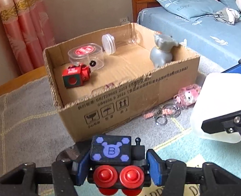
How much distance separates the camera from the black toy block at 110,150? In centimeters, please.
I'd estimate 13.4 centimeters.
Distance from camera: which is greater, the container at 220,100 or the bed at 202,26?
The bed is more distant.
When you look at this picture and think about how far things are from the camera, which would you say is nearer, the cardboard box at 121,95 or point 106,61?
The cardboard box at 121,95 is nearer.
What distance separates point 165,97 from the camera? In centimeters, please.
Looks like 29.0 centimeters.
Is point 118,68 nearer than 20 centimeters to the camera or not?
no
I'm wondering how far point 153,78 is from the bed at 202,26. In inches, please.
It comes to 36.0 inches.
